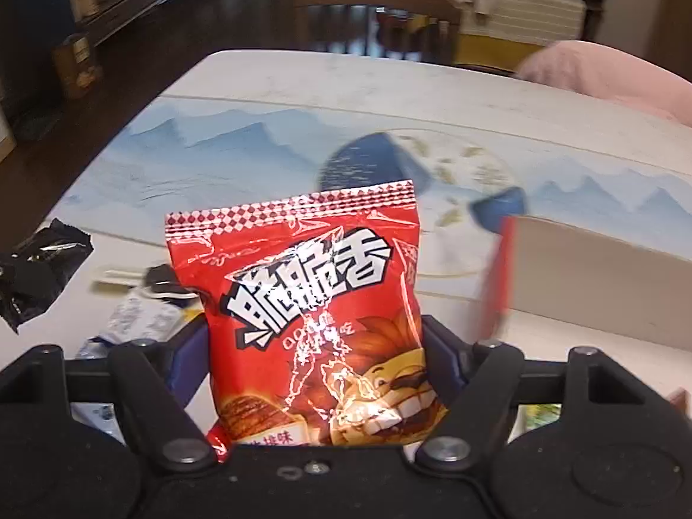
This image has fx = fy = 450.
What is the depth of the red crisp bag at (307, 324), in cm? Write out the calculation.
Real size ≈ 6.1 cm
Edges: (210, 338), (418, 310)
Size in pixels = √((418 - 210)² + (338 - 310)²) = 210 px
Distance from the camera = focal length · real size / size in pixels = 450 · 6.1 / 210 = 13.1 cm
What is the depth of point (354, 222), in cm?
13.1
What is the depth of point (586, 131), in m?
0.588
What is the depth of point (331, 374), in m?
0.117
